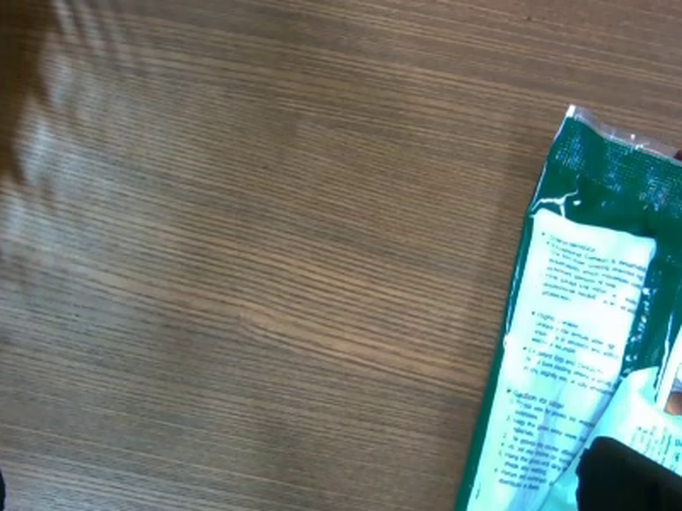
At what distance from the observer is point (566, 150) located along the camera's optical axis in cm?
25.1

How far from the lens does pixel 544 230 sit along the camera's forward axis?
24.4 centimetres

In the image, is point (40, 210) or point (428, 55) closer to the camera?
point (40, 210)

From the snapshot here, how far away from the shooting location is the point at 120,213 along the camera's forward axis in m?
0.235

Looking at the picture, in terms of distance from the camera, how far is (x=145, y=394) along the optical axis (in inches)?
8.96

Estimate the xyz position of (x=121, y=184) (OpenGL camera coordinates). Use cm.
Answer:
(-9.6, 3.1, -23.7)

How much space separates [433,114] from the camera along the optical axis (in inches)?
10.10

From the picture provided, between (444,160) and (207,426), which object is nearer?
(207,426)

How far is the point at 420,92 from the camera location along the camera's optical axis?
0.257m

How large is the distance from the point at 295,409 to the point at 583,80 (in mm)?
198

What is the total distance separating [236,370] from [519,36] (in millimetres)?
199

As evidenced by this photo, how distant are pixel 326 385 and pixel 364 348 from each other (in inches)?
0.90

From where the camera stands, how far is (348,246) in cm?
24.5

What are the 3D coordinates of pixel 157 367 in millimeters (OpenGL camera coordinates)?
(-79, -48, -229)

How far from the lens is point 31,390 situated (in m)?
0.222

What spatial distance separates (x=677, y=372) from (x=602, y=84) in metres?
0.132

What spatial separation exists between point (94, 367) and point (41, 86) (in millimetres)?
127

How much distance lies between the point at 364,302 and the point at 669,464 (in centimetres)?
13.4

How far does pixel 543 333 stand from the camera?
9.25 inches

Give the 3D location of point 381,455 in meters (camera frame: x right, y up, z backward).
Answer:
(0.017, -0.086, -0.236)

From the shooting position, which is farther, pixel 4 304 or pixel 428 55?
pixel 428 55
